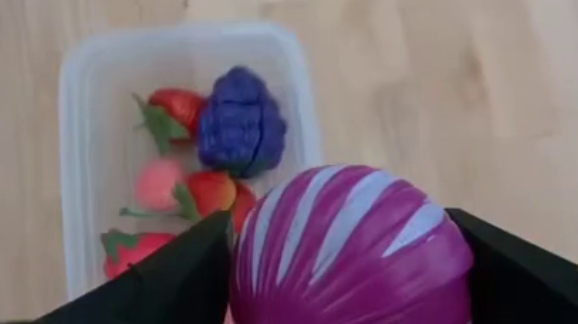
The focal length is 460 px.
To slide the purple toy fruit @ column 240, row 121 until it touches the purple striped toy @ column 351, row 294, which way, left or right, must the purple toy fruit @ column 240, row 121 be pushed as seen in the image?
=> Right
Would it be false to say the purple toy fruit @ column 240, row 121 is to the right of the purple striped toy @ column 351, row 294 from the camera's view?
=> Yes
